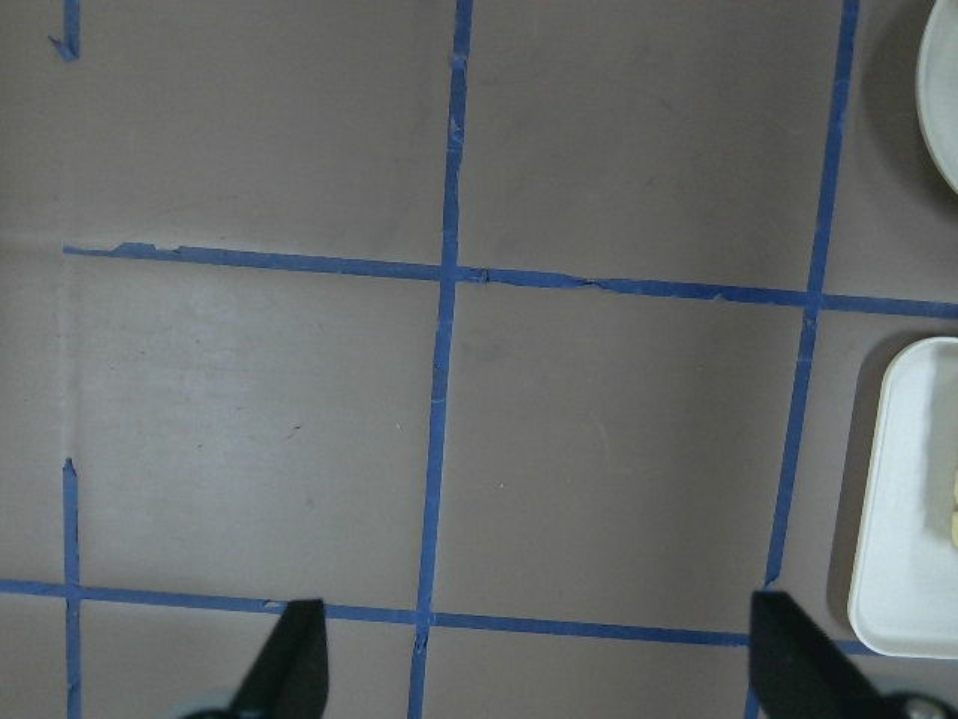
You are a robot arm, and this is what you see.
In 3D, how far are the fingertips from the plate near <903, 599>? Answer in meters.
0.439 meters from the fingertips.

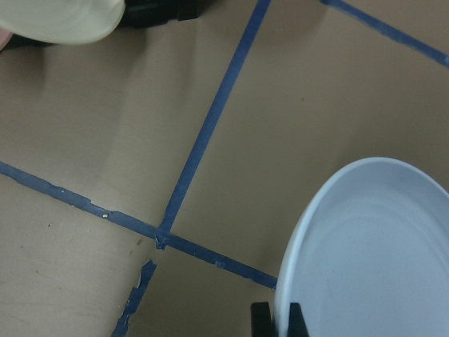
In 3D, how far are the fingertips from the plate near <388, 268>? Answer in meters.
0.092 meters from the fingertips.

